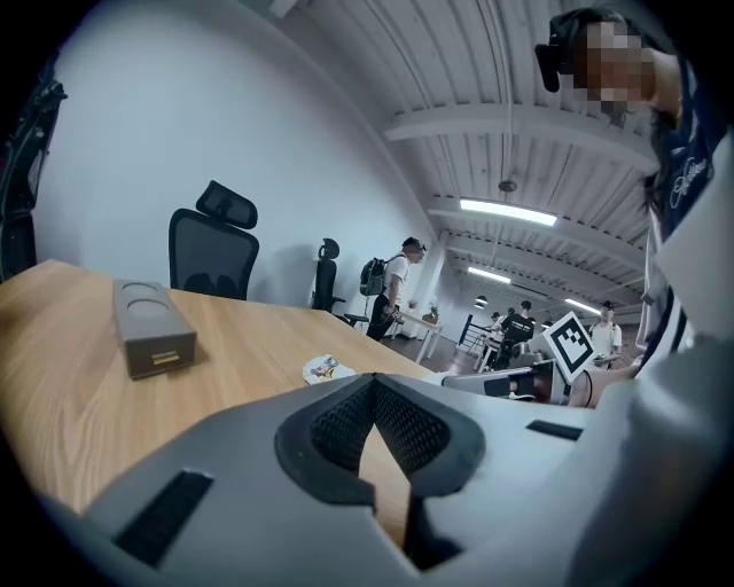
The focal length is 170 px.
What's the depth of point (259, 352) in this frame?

35 cm

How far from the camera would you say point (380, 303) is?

192 cm

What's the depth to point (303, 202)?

139 cm

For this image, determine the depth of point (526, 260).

330 cm

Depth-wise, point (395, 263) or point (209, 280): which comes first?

point (209, 280)

